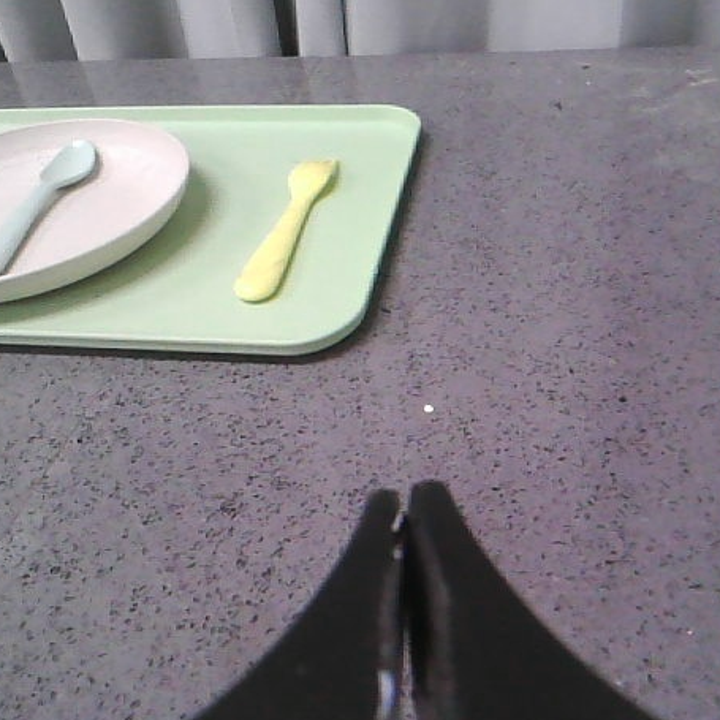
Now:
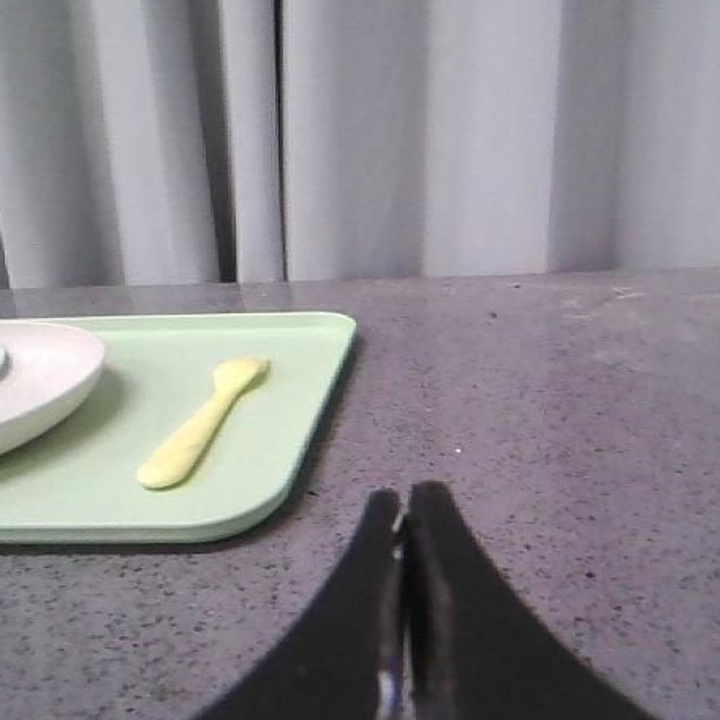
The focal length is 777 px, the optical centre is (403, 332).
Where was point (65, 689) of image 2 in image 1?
[205, 477]
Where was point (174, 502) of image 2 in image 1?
[269, 316]
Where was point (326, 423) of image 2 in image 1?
[395, 236]
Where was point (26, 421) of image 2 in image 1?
[132, 237]
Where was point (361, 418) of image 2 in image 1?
[427, 231]
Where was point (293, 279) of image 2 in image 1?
[355, 53]
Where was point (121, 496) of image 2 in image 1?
[222, 307]
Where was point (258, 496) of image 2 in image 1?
[339, 315]
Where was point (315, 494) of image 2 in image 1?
[388, 311]
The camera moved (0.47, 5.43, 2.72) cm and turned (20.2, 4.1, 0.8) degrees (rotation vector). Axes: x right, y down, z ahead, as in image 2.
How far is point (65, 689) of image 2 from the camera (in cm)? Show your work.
Same point in image 1: (205, 477)
Lens distortion: small
With the camera's turn undone = (205, 477) rotated by (-20.2, -4.1, -0.8) degrees = (114, 806)
Parallax in y = 806 - 689 = 117 px
Pixels from centre = 806 - 332 = 474 px
Depth = (focal length × move down - pixels from centre × move ahead) / parallax = (777 × 5.43 - 474 × 2.72) / 117 = (4219.11 - 1289.28) / 117 = 2929.83 / 117 = 25.0 cm
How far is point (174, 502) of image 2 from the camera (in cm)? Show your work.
Same point in image 1: (269, 316)
Lens distortion: small
With the camera's turn undone = (269, 316) rotated by (-20.2, -4.1, -0.8) degrees = (203, 605)
Parallax in y = 605 - 502 = 103 px
Pixels from centre = 605 - 332 = 273 px
Depth = (focal length × move down - pixels from centre × move ahead) / parallax = (777 × 5.43 - 273 × 2.72) / 103 = (4219.11 - 742.56) / 103 = 3476.55 / 103 = 33.8 cm
